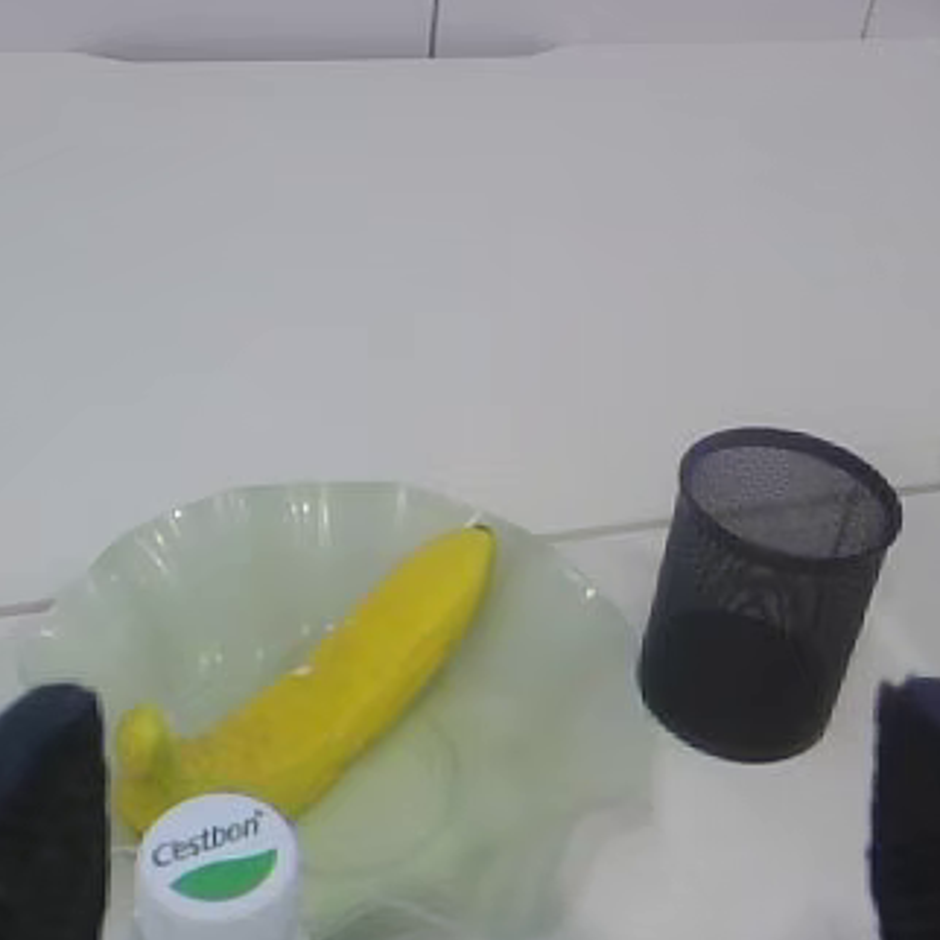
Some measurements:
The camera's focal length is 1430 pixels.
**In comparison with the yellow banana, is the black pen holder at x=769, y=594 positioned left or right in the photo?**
Right

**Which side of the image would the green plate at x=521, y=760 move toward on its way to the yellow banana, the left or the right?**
Left

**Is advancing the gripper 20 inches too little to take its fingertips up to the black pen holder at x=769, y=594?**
No

